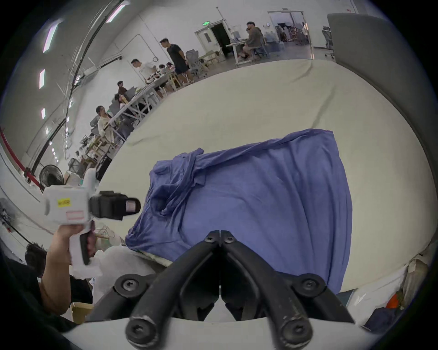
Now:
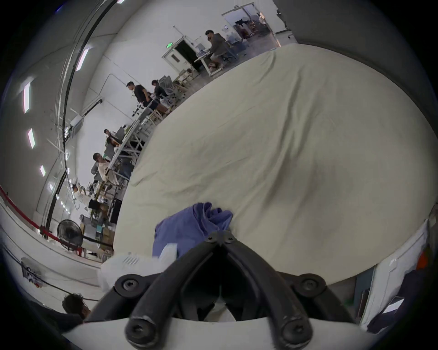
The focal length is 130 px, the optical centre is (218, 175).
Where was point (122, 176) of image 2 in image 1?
[119, 136]
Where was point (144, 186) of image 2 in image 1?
[141, 148]
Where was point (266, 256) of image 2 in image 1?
[265, 253]
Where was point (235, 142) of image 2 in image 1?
[256, 128]
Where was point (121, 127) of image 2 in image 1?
[132, 88]
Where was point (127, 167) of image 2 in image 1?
[127, 128]
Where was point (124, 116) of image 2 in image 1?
[138, 78]
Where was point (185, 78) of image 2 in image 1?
[210, 59]
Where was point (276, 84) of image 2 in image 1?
[308, 90]
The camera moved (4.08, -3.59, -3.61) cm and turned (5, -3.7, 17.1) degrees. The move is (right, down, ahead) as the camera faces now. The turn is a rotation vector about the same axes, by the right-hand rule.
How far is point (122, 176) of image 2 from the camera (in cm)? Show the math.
Same point in image 1: (119, 136)
Lens distortion: too large to triangulate
Estimated depth ≈ 216.4 cm
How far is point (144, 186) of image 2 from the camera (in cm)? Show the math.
Same point in image 1: (141, 148)
Lens distortion: too large to triangulate
Estimated depth ≈ 73.7 cm
